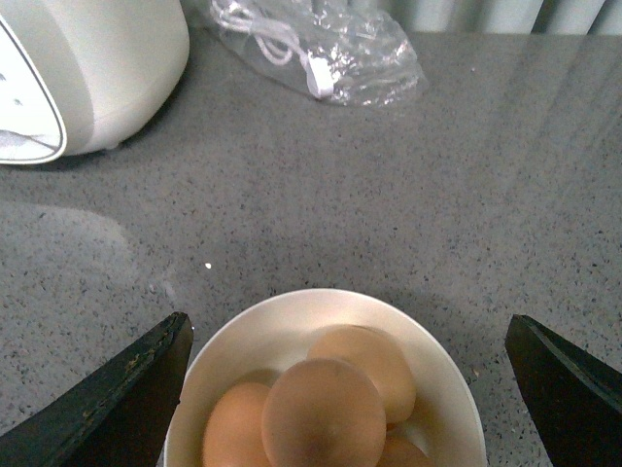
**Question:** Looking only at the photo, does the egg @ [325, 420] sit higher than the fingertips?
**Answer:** No.

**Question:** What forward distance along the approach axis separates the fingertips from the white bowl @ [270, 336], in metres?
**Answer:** Approximately 0.057 m.

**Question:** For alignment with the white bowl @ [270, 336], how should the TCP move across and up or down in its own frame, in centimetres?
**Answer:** Left by 2.7 cm, down by 6.0 cm.

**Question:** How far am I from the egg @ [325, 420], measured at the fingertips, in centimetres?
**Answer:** Approximately 3.5 cm.

